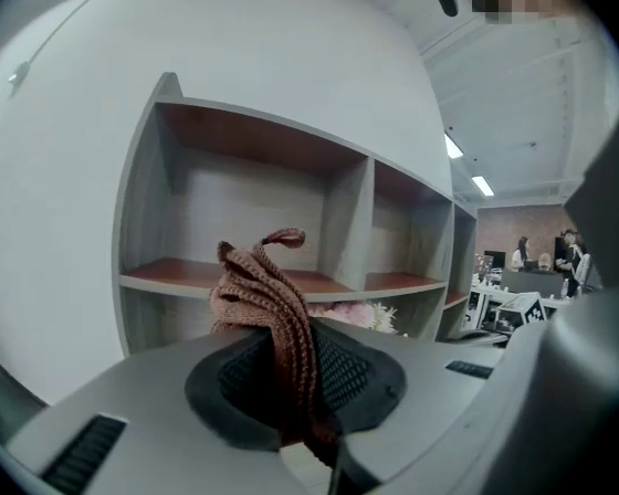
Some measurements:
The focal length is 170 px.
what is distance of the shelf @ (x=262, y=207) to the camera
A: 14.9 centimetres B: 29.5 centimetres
B
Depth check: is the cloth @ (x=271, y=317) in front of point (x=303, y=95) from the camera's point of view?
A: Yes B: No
A
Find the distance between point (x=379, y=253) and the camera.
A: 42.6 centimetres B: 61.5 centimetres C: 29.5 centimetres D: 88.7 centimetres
A
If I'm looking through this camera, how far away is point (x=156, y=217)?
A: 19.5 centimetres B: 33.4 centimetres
A
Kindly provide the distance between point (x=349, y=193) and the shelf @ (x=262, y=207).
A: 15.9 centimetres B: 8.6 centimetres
A
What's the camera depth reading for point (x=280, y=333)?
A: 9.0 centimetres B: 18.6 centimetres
A
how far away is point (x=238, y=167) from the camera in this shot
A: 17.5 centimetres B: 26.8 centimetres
B
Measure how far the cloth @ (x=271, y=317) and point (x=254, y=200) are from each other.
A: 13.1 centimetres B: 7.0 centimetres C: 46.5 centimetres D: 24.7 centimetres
D
